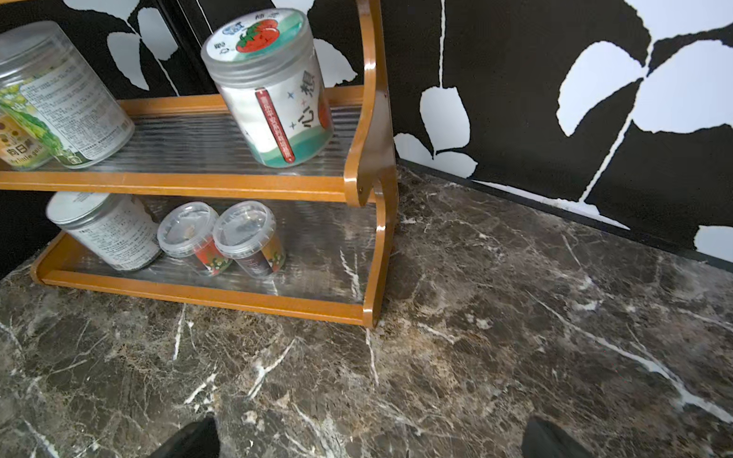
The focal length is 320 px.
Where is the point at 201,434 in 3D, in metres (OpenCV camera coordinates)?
(-0.045, 0.052, 0.083)

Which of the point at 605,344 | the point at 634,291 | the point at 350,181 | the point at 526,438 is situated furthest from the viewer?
the point at 634,291

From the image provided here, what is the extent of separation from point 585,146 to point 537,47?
11.7 centimetres

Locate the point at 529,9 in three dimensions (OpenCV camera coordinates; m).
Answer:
(0.154, -0.193, 0.315)

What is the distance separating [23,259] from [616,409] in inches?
34.37

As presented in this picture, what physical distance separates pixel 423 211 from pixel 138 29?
0.598m

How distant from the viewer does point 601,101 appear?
32.8 cm

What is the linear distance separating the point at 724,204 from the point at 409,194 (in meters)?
0.329

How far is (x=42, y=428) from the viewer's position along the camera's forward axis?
334 millimetres

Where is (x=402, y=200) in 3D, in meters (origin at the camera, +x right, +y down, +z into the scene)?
(0.051, -0.036, 0.456)

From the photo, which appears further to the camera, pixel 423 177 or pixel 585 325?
pixel 423 177

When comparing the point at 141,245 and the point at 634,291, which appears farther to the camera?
the point at 141,245

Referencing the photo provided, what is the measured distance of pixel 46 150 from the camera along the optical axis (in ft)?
1.189

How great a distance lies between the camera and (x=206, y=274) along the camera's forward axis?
40.6 cm

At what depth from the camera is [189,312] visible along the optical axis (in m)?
0.400

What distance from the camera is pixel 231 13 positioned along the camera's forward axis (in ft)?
1.805

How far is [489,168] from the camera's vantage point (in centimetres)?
45.8

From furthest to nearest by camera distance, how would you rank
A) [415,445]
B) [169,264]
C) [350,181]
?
[169,264] > [415,445] > [350,181]

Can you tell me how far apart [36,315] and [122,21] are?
46.9 centimetres

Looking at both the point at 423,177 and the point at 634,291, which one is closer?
the point at 634,291

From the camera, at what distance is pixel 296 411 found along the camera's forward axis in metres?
0.304

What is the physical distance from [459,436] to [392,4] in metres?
0.434

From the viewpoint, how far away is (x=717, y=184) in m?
0.314
